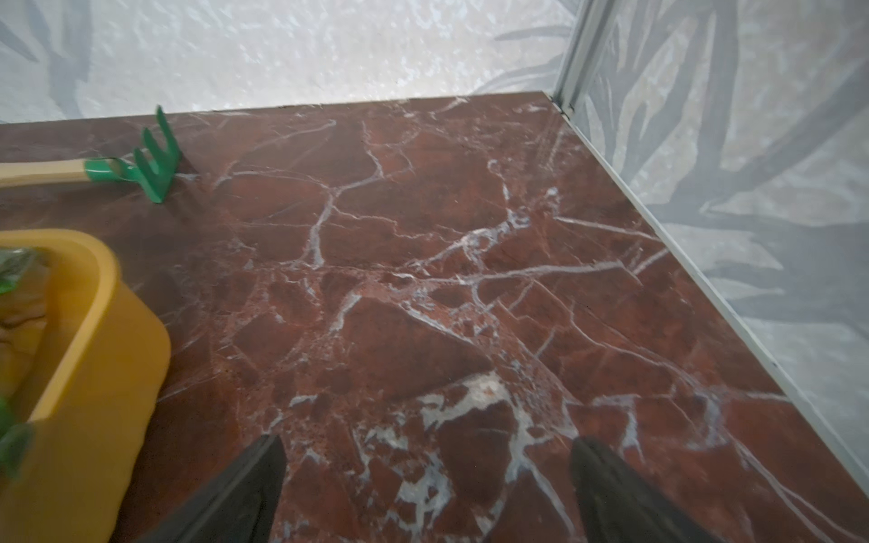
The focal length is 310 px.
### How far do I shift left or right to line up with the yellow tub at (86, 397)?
left: 0.131 metres

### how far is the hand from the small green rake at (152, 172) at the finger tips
0.300 metres

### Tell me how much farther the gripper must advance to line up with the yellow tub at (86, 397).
0.021 metres

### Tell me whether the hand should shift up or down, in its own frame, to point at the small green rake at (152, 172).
up

